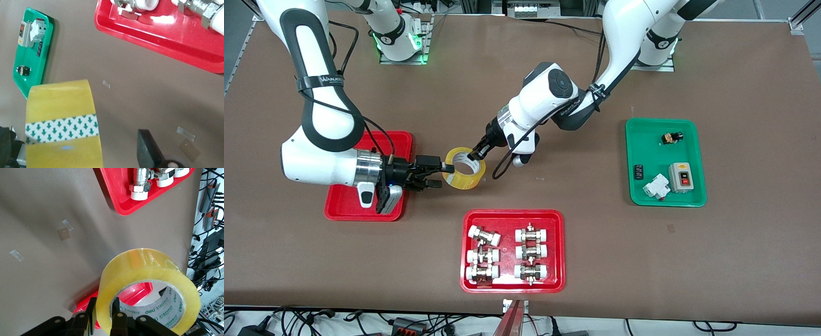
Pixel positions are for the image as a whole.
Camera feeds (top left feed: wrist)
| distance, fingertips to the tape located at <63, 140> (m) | 0.01 |
